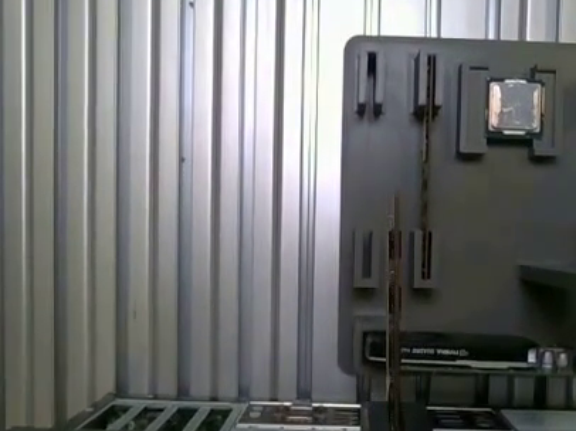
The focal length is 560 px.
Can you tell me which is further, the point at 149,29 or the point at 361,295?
the point at 149,29

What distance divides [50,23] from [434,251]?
0.280 metres

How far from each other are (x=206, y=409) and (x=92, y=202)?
15.0cm

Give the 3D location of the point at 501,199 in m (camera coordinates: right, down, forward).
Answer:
(0.135, -0.011, 0.345)

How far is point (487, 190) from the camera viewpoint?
34.6 centimetres

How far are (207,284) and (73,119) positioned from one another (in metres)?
0.134

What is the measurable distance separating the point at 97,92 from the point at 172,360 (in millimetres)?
177

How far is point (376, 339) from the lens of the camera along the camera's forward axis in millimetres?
286

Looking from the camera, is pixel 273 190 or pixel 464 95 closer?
pixel 464 95

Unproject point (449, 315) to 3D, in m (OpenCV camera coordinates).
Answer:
(0.102, 0.063, 0.343)

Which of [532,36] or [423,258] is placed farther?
[532,36]

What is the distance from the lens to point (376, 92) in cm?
34.5

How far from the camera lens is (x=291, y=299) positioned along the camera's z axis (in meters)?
0.361

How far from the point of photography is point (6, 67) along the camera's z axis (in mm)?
383

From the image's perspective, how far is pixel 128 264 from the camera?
0.371 m

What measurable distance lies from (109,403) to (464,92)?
288mm

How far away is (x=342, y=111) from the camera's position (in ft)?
1.177

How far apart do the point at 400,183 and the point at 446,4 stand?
0.119 meters

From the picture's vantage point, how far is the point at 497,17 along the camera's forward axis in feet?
1.180

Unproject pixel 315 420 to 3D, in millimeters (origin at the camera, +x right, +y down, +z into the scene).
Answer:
(16, 118, 313)

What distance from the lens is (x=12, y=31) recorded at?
384 mm
